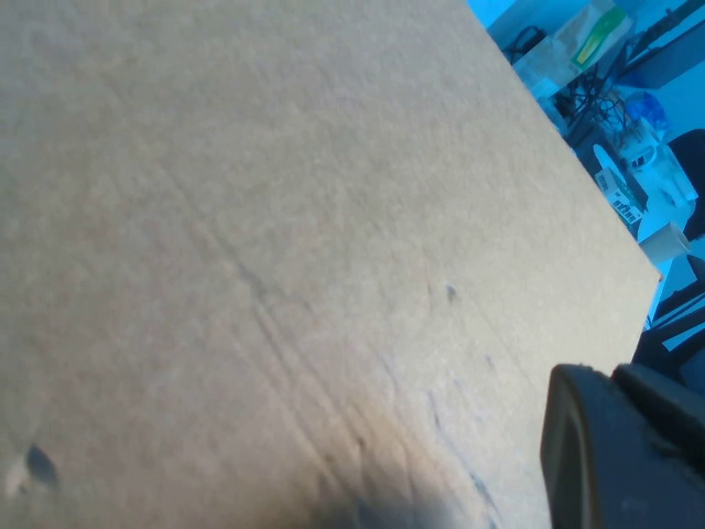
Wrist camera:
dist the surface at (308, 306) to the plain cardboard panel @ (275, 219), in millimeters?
22 millimeters

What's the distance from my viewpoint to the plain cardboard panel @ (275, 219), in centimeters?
15.3 centimeters

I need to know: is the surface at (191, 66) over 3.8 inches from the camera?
yes

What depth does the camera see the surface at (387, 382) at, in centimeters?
15.2 centimeters

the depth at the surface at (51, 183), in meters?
0.117 meters

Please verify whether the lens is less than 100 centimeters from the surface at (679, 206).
no

